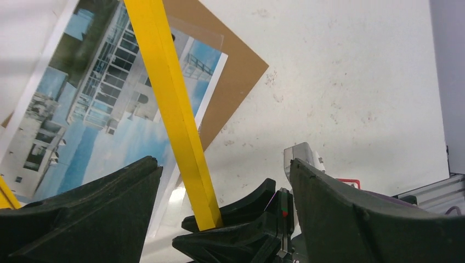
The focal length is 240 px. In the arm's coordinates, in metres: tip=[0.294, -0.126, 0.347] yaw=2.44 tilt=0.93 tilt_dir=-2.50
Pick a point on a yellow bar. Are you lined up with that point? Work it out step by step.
Yellow bar: pixel (176, 121)
Where the gripper would land if it went straight down: (202, 153)
Error right in the image: about -0.025 m
Error up in the image: about 0.028 m
Image right, in the arm's axes = (cos(yaw), sin(yaw)) = (cos(2.44), sin(2.44)) = (-0.764, 0.645)
Image up, in the arm's axes = (-sin(yaw), cos(yaw)) = (-0.645, -0.764)
Move = error right * image right + error up * image up = -0.025 * (-0.764, 0.645) + 0.028 * (-0.645, -0.764) = (0.001, -0.038) m
Target = tip + move = (0.294, -0.126) + (0.001, -0.038) = (0.295, -0.164) m
Distance to move = sqrt(0.001^2 + (-0.038)^2) = 0.038 m
Lined up (within 0.02 m)? 0.038 >= 0.02, so no
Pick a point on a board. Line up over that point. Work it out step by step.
Board: pixel (236, 76)
Where the gripper would land if it went straight down: (202, 153)
Error right in the image: about 0.113 m
Error up in the image: about 0.142 m
Image right, in the arm's axes = (cos(yaw), sin(yaw)) = (cos(2.44), sin(2.44)) = (-0.764, 0.645)
Image up, in the arm's axes = (-sin(yaw), cos(yaw)) = (-0.645, -0.764)
Move = error right * image right + error up * image up = 0.113 * (-0.764, 0.645) + 0.142 * (-0.645, -0.764) = (-0.178, -0.036) m
Target = tip + move = (0.294, -0.126) + (-0.178, -0.036) = (0.116, -0.162) m
Distance to move = sqrt((-0.178)^2 + (-0.036)^2) = 0.182 m
Lined up already (within 0.02 m)? 0.182 >= 0.02, so no
